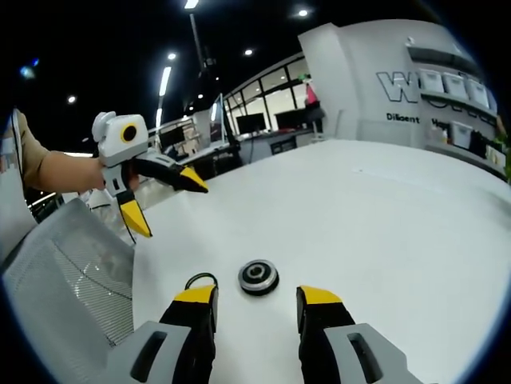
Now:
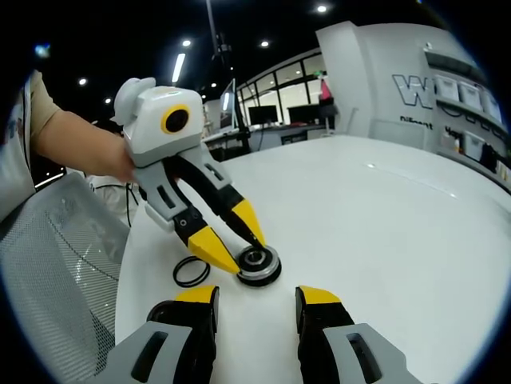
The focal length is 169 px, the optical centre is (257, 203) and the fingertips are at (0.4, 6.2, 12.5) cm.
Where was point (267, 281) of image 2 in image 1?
[268, 290]
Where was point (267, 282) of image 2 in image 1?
[267, 291]
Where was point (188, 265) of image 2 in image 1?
[198, 280]
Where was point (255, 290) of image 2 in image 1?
[257, 298]
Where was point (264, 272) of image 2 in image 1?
[265, 283]
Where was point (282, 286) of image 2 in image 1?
[281, 294]
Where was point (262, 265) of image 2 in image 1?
[262, 277]
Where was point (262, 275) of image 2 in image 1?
[263, 286]
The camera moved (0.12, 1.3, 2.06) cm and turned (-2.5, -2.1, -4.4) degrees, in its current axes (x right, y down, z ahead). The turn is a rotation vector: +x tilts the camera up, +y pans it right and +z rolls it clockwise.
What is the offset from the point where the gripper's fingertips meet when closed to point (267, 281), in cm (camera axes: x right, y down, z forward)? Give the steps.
In image 1: (268, 290)
Lens distortion: small
With the camera's turn undone = (268, 290) rotated by (2.5, 2.1, 4.4) degrees = (268, 282)
Disparity in x = 268 - 267 = 1 px, too small to triangulate
Depth ≈ 13.6 cm
Right of the camera ≈ 0.9 cm
Down from the camera ≈ 6.8 cm
From the fingertips = (right, down, depth) - fingertips = (0.9, 6.8, 13.6) - (0.4, 6.2, 12.5) = (0.5, 0.6, 1.1) cm
Between the fingers? maybe
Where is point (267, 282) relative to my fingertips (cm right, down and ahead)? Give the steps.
In image 1: (267, 291)
Lens distortion: small
With the camera's turn undone = (267, 291) rotated by (2.5, 2.1, 4.4) degrees = (267, 283)
Disparity in y = 283 - 282 = 1 px, too small to triangulate
Depth ≈ 13.7 cm
Right of the camera ≈ 0.8 cm
Down from the camera ≈ 6.9 cm
From the fingertips = (right, down, depth) - fingertips = (0.8, 6.9, 13.7) - (0.4, 6.2, 12.5) = (0.4, 0.7, 1.2) cm
Between the fingers? maybe
